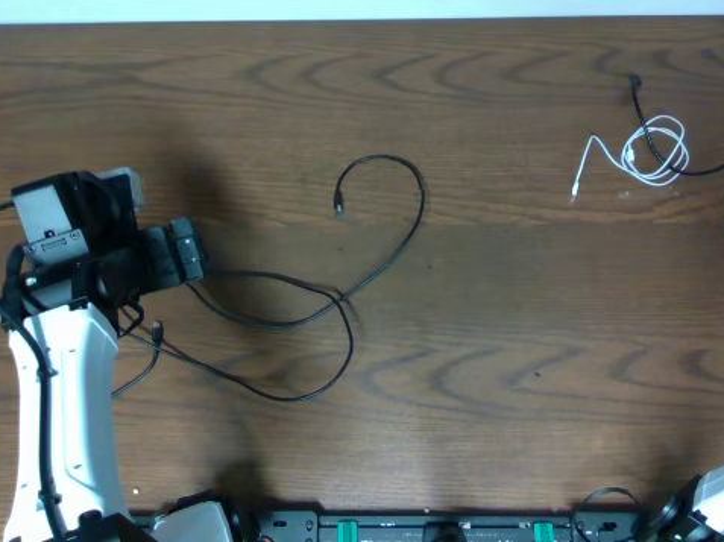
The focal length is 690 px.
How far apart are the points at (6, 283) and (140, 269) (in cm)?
15.0
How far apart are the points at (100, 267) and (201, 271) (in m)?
0.18
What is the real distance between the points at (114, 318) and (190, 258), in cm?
17.1
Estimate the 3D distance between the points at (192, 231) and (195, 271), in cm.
4.2
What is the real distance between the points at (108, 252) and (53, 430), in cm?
23.2
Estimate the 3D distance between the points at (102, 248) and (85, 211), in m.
0.06
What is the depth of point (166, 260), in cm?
70.9
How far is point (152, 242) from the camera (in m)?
0.71
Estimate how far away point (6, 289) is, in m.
0.54
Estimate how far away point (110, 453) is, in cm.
48.1
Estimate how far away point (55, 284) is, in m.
0.53
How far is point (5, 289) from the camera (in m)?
0.54
